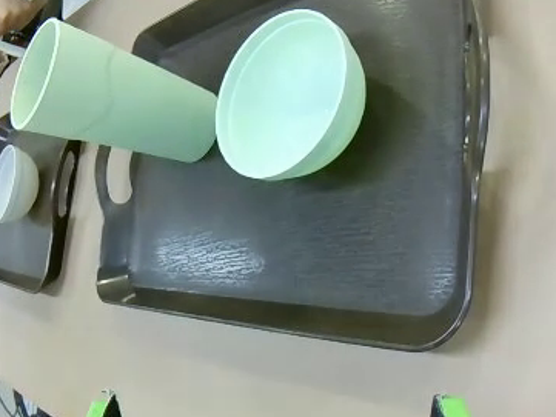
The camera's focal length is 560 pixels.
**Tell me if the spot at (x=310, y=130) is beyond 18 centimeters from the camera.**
yes

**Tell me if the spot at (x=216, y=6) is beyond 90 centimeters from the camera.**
no

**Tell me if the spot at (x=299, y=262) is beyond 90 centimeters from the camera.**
no

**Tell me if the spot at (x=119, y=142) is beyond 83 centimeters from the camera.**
no

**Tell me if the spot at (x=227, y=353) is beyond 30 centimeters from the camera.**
yes

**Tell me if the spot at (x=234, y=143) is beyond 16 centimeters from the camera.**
yes

